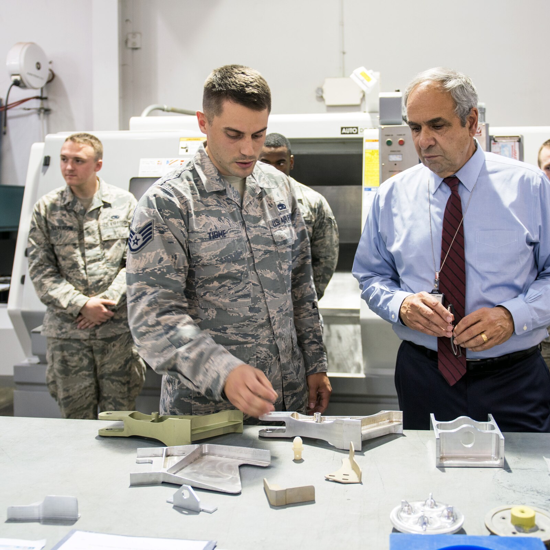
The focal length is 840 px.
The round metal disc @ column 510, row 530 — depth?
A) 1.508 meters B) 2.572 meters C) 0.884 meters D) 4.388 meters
A
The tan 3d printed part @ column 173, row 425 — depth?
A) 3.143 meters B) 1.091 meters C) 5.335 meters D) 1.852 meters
D
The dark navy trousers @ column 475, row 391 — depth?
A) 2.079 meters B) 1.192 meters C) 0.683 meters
A
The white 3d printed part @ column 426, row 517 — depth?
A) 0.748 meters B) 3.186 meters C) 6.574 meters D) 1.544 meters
D
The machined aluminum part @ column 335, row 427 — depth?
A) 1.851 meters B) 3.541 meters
A
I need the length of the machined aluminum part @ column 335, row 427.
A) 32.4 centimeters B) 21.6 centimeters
A
